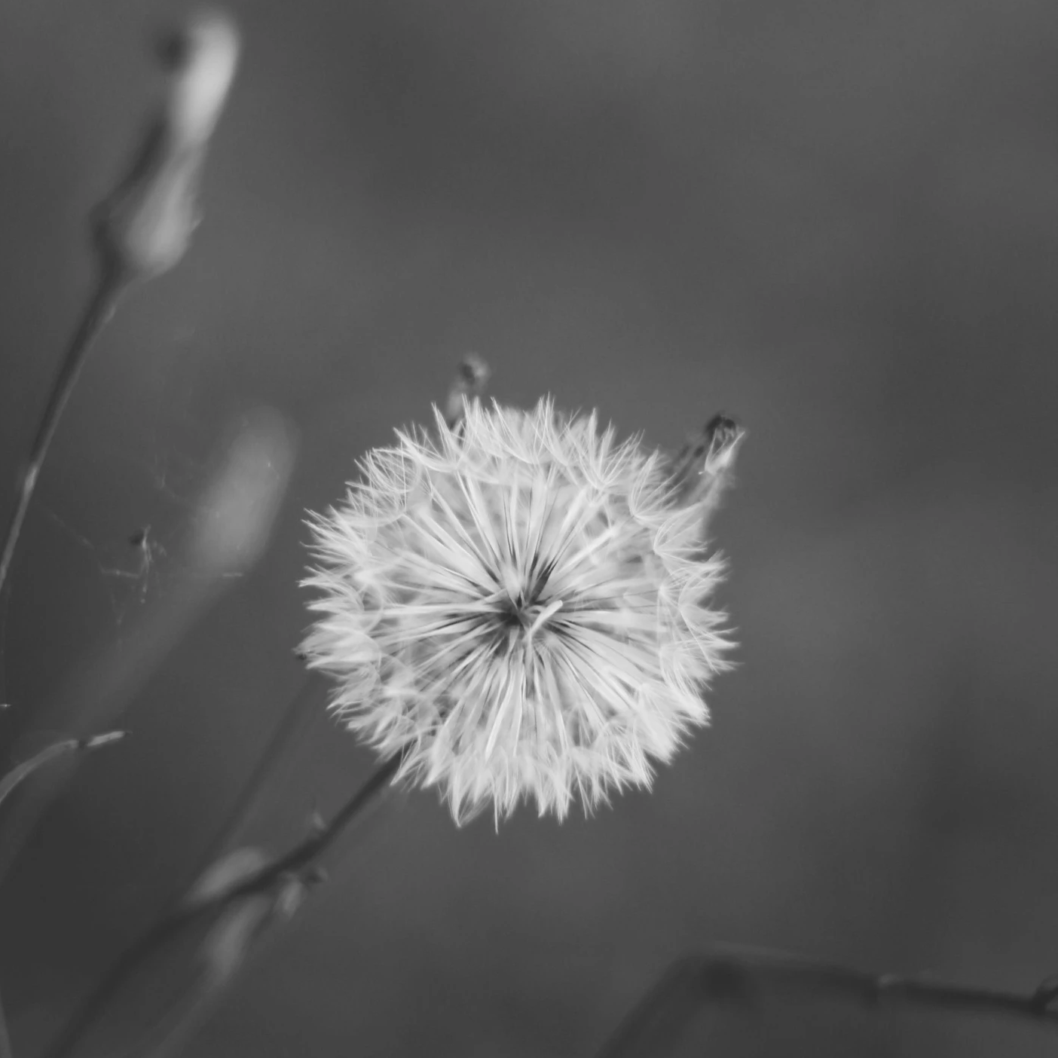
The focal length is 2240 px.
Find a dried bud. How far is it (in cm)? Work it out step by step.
Position in the image: (169, 153)
Edge pixels: (123, 280), (219, 15)
Size in the image = sqrt((219 - 123)^2 + (280 - 15)^2) = 282 px
Actual size ≈ 1.4 cm
Depth = focal length * actual size / size in the image = 2240 * 1.4 / 282 = 11.1 cm
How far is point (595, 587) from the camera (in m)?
0.136
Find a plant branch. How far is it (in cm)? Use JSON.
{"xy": [172, 930], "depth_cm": 12.7}
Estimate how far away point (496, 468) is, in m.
0.137
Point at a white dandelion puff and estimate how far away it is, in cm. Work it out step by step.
Position in the image: (518, 610)
Edge pixels: (313, 546), (720, 666)
Size in the image = sqrt((720 - 313)^2 + (666 - 546)^2) = 424 px
Actual size ≈ 2.6 cm
Depth = focal length * actual size / size in the image = 2240 * 2.6 / 424 = 13.7 cm
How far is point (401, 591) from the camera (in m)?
0.137
